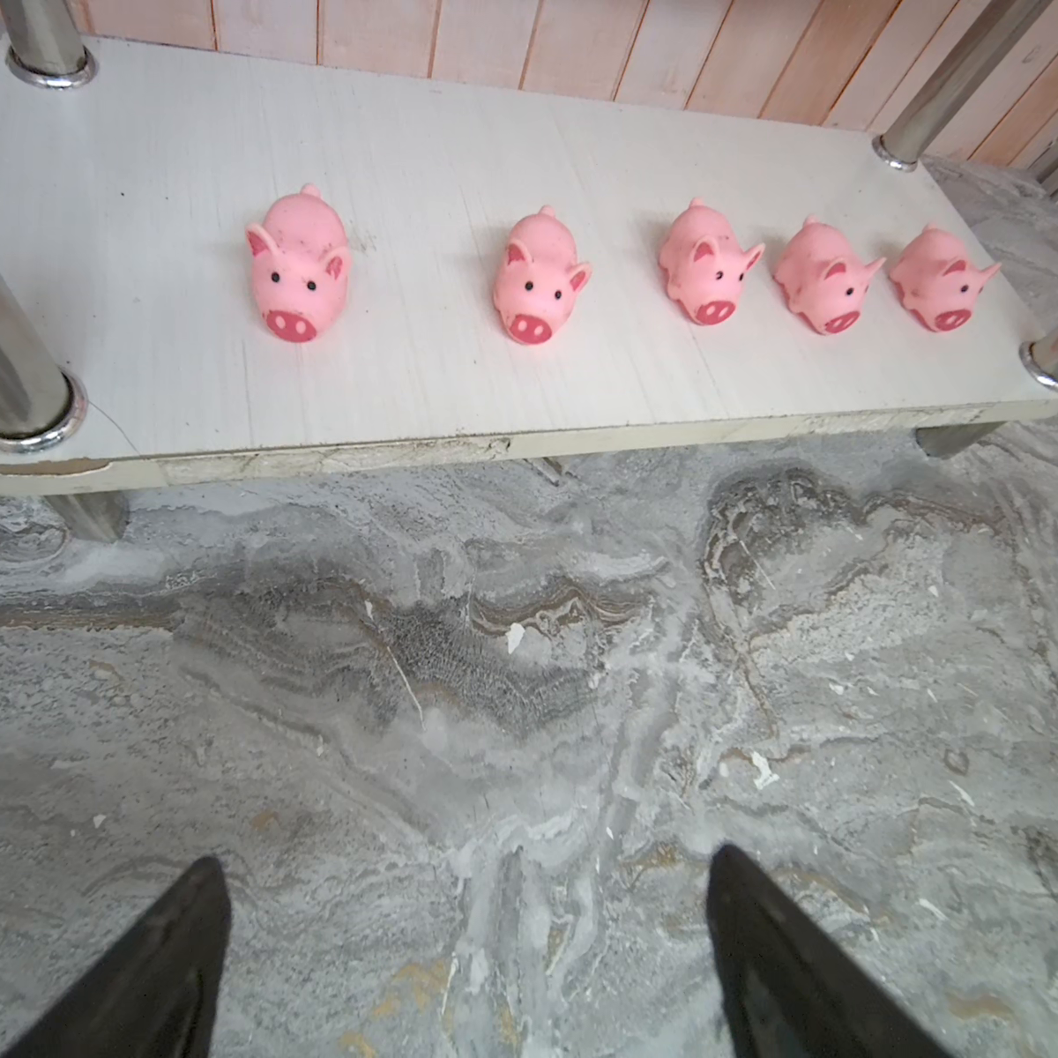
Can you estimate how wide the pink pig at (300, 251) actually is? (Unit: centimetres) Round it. 3cm
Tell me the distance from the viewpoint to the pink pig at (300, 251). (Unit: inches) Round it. 7in
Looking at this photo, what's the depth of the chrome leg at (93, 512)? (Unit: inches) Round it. 8in
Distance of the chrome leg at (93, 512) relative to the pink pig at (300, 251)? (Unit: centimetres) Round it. 11cm
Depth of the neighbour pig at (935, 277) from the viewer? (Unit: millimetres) 282mm
